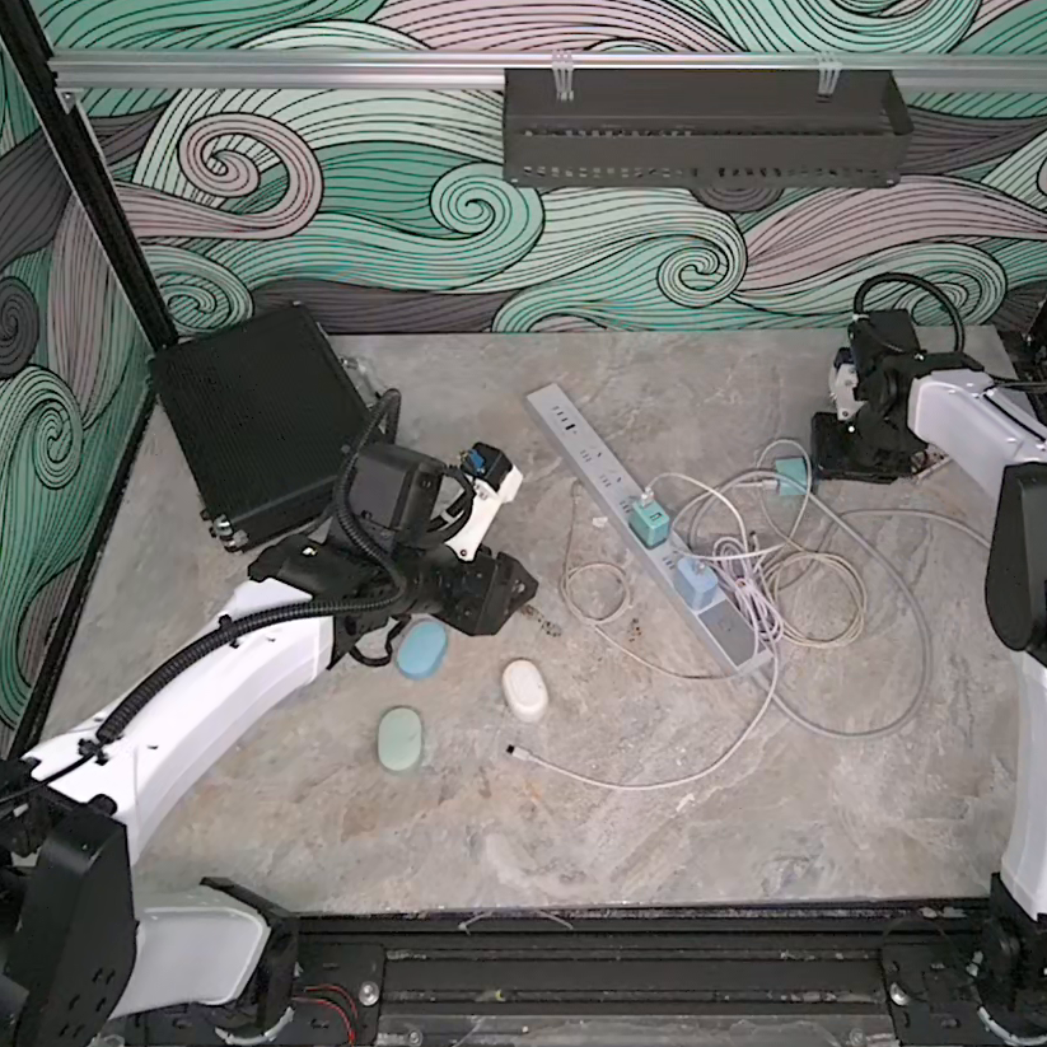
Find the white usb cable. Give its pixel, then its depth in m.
(683, 673), 0.933 m
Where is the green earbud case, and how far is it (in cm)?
(402, 732), 87.5 cm
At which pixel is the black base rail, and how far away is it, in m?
(912, 973), 0.752 m
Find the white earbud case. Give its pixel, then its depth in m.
(526, 687), 0.902 m
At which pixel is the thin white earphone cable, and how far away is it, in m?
(562, 569), 1.007 m
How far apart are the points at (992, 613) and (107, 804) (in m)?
0.56
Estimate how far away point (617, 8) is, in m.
0.93
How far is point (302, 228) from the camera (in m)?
1.15
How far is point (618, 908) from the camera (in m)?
0.81
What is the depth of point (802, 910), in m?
0.81
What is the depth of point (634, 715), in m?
0.91
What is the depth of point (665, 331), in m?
1.25
